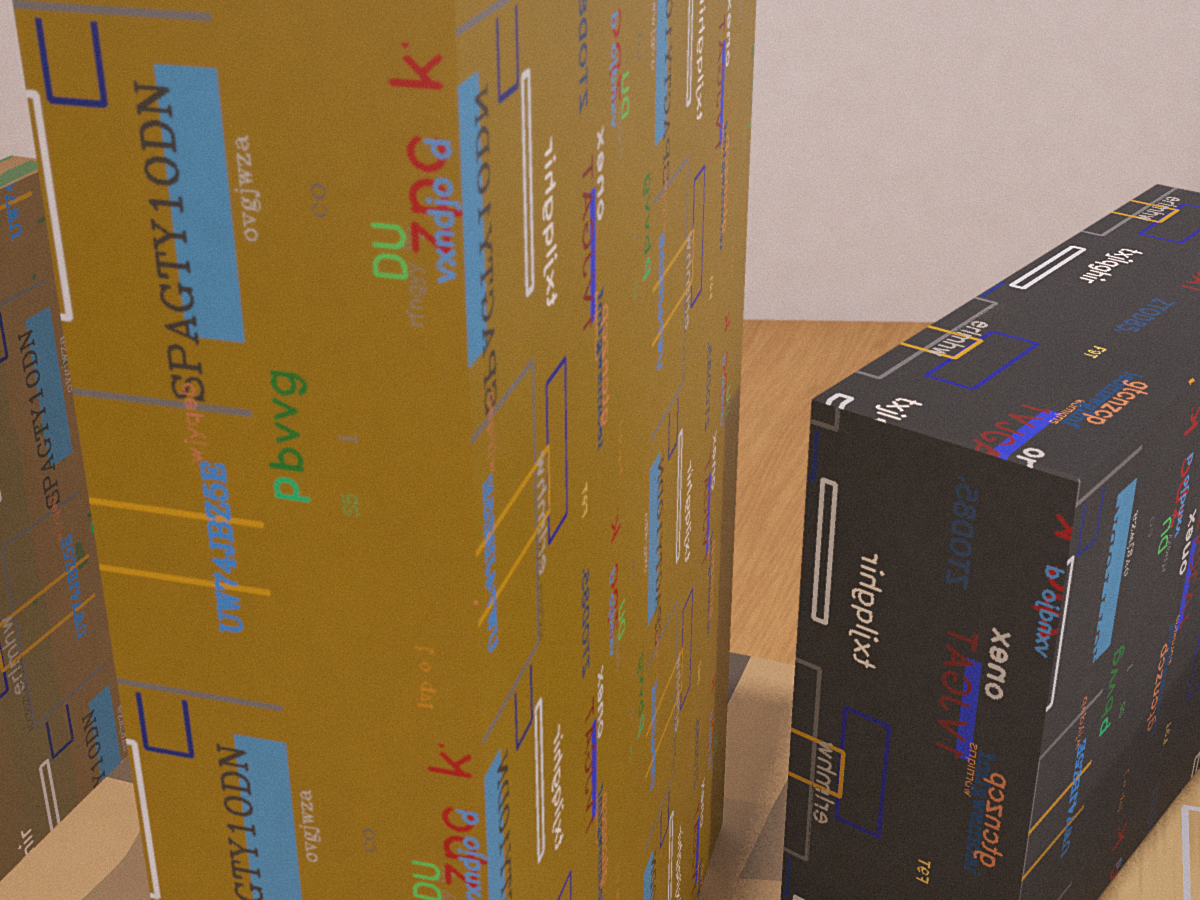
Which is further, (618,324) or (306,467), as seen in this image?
(618,324)

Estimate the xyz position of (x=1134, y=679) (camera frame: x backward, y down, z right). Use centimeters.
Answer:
(-40.9, 5.5, 12.8)

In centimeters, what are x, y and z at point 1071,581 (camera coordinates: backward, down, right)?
(-35.0, 2.7, 9.7)

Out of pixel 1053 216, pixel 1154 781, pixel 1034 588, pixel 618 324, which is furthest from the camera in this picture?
pixel 1053 216

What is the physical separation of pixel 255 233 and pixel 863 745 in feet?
0.776

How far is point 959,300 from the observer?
282.2 centimetres

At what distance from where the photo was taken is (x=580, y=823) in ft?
0.977

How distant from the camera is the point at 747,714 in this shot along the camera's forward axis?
0.515 metres

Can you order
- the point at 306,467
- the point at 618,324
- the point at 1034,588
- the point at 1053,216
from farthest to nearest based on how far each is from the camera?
the point at 1053,216
the point at 1034,588
the point at 618,324
the point at 306,467

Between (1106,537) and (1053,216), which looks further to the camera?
(1053,216)

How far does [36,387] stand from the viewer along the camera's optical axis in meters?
0.578

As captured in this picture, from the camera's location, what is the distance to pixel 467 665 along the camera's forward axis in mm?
228

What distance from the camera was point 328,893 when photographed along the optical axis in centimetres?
25.4

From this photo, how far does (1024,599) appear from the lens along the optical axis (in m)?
0.355

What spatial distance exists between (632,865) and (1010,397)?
0.129 meters

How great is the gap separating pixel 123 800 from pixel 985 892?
239 millimetres

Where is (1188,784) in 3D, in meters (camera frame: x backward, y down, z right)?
(-0.483, 0.095, 0.167)

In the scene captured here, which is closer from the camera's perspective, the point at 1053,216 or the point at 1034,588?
the point at 1034,588

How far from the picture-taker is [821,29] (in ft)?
8.626

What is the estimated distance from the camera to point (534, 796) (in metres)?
0.264

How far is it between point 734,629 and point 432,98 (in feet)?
6.020

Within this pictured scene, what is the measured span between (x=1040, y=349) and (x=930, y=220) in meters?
2.433

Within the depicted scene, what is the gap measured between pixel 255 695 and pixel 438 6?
0.339 feet
